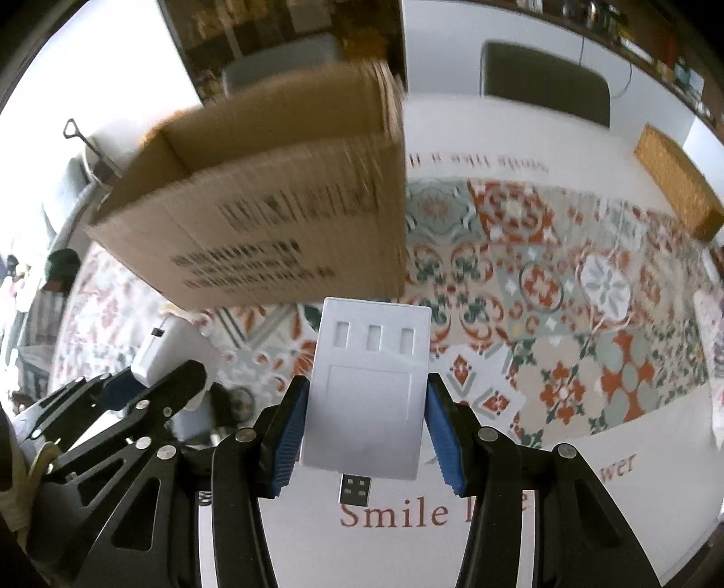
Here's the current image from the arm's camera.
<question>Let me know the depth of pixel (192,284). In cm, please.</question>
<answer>20.5 cm</answer>
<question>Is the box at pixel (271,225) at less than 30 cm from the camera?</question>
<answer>yes</answer>
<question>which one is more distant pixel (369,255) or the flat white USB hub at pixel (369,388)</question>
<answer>pixel (369,255)</answer>
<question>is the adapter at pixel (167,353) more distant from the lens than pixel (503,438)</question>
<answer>yes</answer>
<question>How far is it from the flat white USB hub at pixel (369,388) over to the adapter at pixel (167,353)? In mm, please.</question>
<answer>107 mm</answer>
